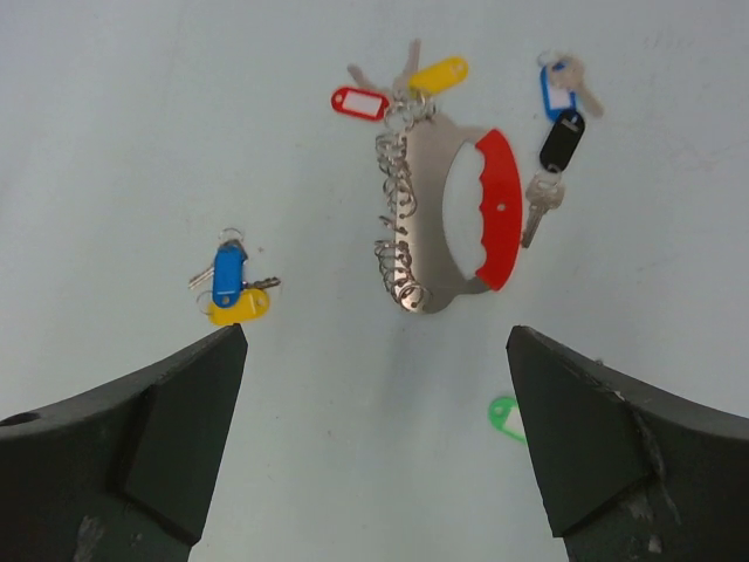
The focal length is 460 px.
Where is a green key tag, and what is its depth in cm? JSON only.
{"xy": [506, 418], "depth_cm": 29.7}
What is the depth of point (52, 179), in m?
0.397
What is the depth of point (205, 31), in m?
0.395
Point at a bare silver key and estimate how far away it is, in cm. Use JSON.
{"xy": [544, 193], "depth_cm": 32.0}
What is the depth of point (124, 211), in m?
0.379
